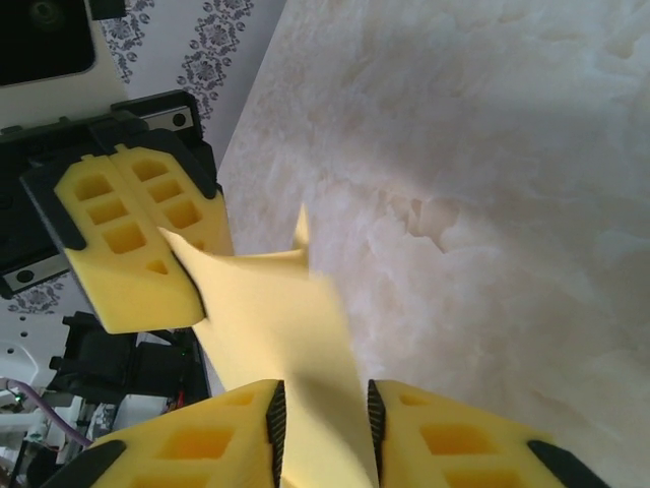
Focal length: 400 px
[INFO] the point at (x=444, y=174) distance from lens: 22.6 centimeters
[INFO] estimated 3D distance, the point at (x=444, y=174) to the point at (x=604, y=315): 11.3 centimeters
[INFO] closest between the point at (x=152, y=219) and the point at (x=217, y=284): the point at (x=217, y=284)
[INFO] camera range to the point at (x=620, y=42): 16.2 centimeters
[INFO] the point at (x=604, y=315)/the point at (x=598, y=65) closer to camera: the point at (x=604, y=315)
[INFO] point-to-point distance the point at (x=497, y=227)–the point at (x=217, y=284): 13.8 centimeters
[INFO] distance from camera to the point at (x=497, y=227): 18.7 centimeters
[INFO] the point at (x=152, y=219) ↔ the point at (x=620, y=42) distance: 19.4 centimeters
